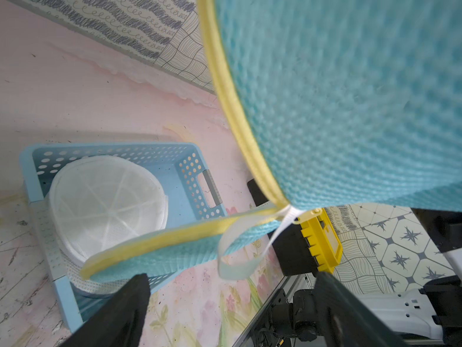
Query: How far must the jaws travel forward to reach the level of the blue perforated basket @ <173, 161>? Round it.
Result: ~38 centimeters
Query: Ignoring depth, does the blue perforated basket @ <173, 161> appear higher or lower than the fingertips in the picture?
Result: higher
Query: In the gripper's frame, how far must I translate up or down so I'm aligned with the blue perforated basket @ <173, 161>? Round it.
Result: 11 centimeters down
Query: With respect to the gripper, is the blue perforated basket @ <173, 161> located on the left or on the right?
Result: left
